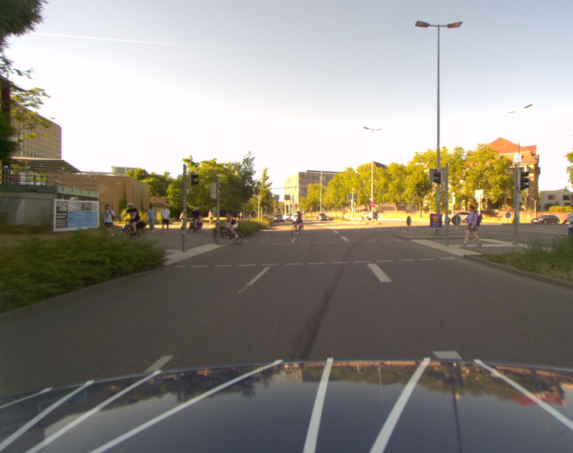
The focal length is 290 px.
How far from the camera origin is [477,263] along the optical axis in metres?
7.58

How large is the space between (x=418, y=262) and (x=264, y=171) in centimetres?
2729

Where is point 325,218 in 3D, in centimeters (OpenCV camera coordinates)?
(761, -148, 5262)

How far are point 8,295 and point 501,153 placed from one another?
93.9 meters

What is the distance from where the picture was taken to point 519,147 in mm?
68512

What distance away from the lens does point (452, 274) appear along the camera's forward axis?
6876mm

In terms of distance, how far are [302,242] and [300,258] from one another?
555 cm

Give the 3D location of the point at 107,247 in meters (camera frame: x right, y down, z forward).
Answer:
(-4.25, 0.49, 7.80)

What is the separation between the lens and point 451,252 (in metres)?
10.2

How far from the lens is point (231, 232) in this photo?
15.2 metres

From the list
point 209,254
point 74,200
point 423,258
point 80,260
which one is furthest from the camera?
point 74,200

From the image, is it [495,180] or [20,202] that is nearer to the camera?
[20,202]

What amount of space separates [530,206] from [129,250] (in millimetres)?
89244

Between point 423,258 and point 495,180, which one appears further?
point 495,180

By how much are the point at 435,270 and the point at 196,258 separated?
27.9 ft

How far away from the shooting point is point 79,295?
644cm

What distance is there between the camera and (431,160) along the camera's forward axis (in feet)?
229

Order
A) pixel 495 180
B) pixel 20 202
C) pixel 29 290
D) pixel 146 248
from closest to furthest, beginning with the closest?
1. pixel 29 290
2. pixel 146 248
3. pixel 20 202
4. pixel 495 180

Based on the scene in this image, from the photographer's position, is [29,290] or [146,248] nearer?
[29,290]

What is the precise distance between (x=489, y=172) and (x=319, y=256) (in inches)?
2697

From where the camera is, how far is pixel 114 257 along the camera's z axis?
753cm

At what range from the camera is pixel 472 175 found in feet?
194

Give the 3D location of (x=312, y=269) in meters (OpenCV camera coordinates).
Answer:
(0.84, 1.26, 8.48)
